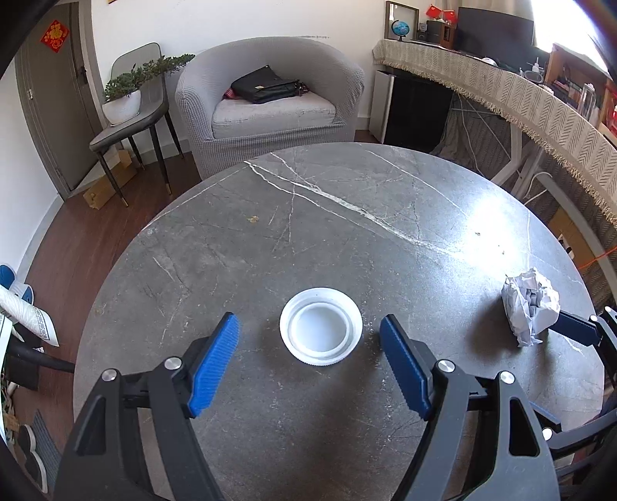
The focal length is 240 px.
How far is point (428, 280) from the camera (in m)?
0.14
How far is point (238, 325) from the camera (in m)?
0.12
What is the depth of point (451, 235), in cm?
16.4
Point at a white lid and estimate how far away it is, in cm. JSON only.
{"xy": [321, 332], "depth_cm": 11.8}
